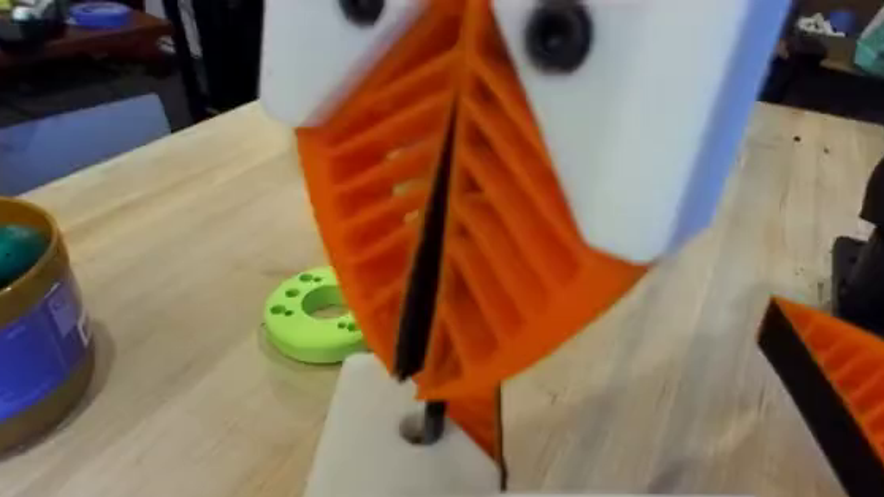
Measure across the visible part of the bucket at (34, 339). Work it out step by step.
Real size: about 12.6 cm
Edge pixels: (44, 211), (44, 432)
Size in pixels = 432 - 211 = 221 px
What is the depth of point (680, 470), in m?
0.337
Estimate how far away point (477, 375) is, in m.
0.131
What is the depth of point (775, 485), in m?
0.333
